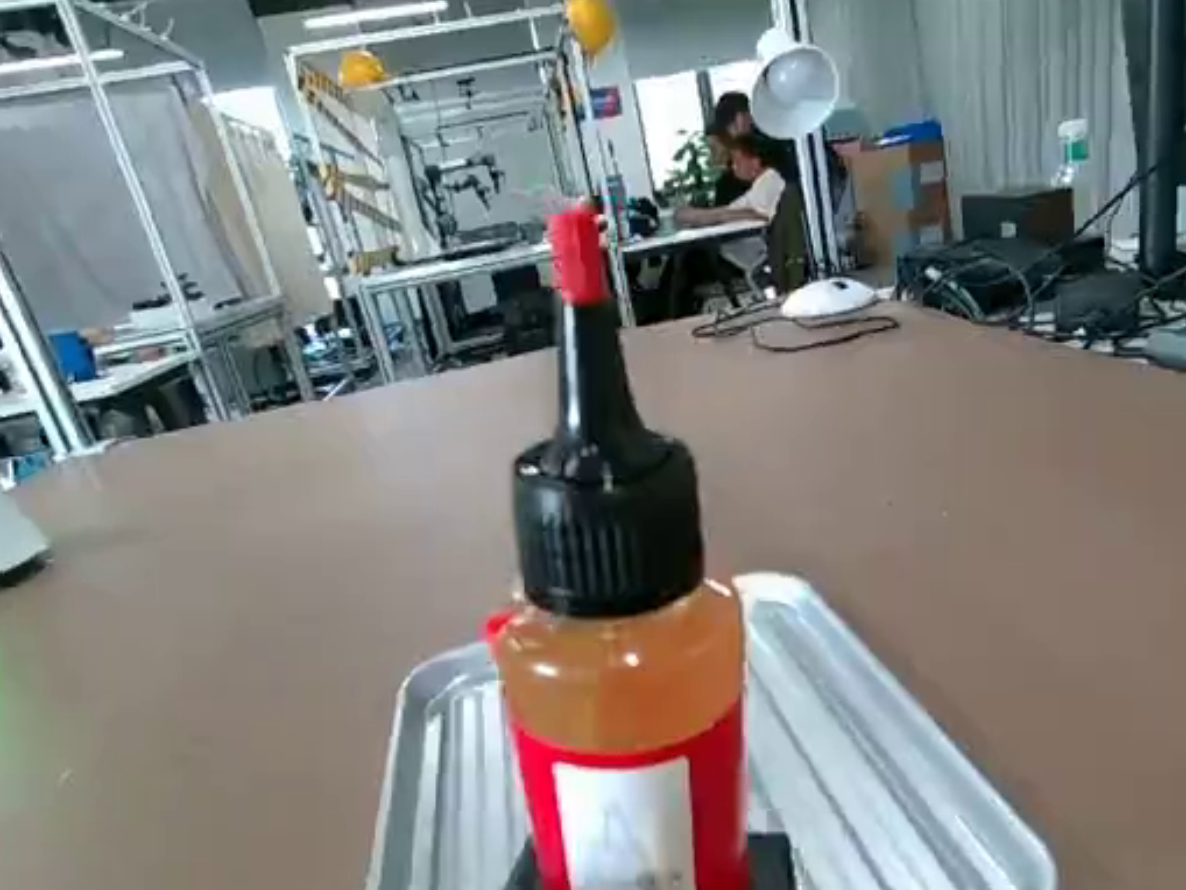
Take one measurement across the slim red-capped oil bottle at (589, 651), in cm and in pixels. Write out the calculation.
True span ≈ 3.0 cm
Endpoints: (495, 653), (742, 648)
Apparent span = √((742 - 495)² + (653 - 648)²) = 247 px
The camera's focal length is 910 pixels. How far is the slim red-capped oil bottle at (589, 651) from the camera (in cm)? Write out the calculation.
Depth = focal length · true span / apparent span = 910 · 3.0 / 247 = 11.1 cm
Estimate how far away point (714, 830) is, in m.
0.115
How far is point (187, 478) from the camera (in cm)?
98.3
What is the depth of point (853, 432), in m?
0.716
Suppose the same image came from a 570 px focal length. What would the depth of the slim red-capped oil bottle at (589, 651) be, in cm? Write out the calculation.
Depth = focal length · true span / apparent span = 570 · 3.0 / 247 = 6.9 cm
